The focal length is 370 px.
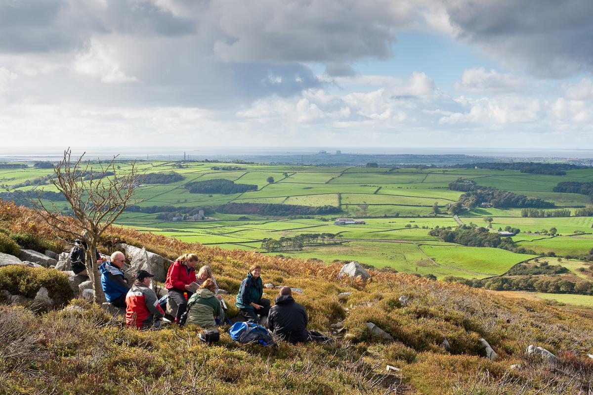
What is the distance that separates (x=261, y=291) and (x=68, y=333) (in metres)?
5.48

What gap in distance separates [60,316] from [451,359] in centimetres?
1032

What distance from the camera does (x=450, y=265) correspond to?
6438 cm

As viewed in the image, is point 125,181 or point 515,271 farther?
point 515,271

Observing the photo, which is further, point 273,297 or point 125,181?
point 273,297

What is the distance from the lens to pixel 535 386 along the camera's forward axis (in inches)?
384

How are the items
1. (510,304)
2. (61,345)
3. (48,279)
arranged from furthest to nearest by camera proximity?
(510,304) → (48,279) → (61,345)

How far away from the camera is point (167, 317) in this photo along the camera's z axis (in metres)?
10.6

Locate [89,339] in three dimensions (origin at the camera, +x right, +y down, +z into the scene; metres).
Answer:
(-4.45, 3.05, 8.06)

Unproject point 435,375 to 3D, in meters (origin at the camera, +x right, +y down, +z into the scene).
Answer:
(3.52, 4.52, 9.51)

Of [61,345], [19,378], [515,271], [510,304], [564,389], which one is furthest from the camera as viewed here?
[515,271]

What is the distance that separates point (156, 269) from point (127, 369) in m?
7.62

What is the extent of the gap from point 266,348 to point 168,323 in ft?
9.28

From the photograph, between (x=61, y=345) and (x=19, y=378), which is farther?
(x=61, y=345)

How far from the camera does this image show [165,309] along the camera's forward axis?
10891mm

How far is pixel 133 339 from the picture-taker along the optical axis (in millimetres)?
8680

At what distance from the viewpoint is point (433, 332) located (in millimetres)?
12539

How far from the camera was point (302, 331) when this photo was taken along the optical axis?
34.4 feet

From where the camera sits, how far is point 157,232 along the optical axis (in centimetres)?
6053

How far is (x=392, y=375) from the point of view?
966cm

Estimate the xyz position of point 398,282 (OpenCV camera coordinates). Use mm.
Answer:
(5536, 4585, 20312)

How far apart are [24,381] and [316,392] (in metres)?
5.25

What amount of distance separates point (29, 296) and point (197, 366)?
6109 millimetres
